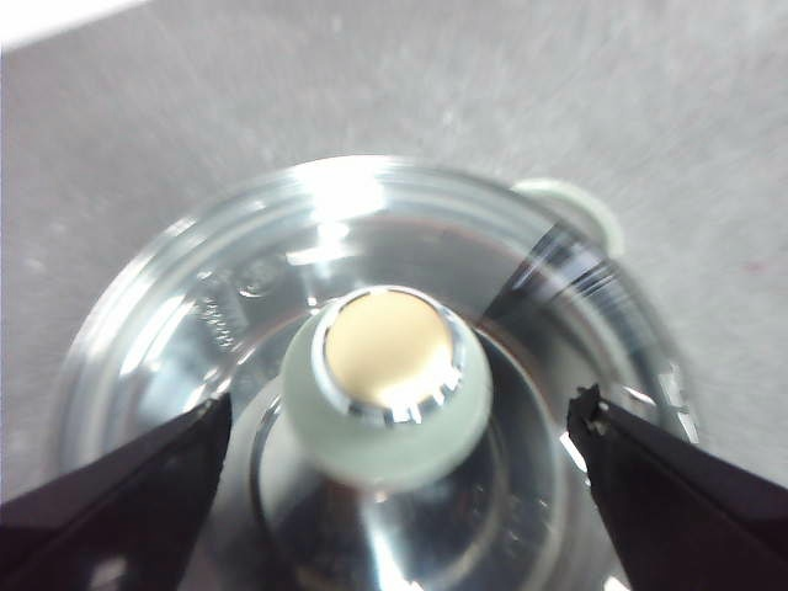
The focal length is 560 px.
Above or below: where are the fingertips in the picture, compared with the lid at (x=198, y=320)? In the picture, the fingertips are below the lid at (x=198, y=320).
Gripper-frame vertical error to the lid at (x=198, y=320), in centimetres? It's 2.9 centimetres down.
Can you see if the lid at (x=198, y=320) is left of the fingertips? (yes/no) yes
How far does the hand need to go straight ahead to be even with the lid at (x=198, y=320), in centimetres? Still 12.2 centimetres.
